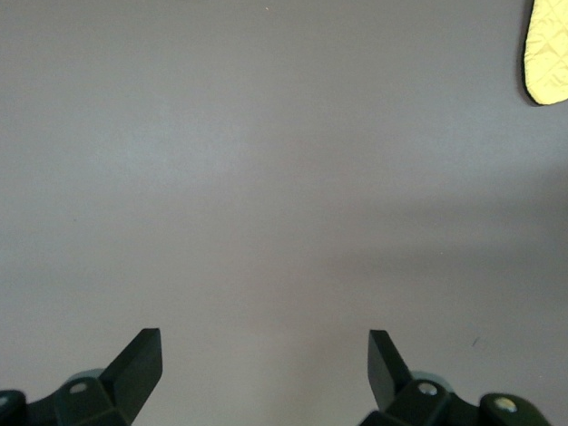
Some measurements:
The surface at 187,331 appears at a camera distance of 63.9 cm.
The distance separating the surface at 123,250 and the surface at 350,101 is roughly 47.1 cm.
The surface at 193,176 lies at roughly 60.7 cm from the camera.
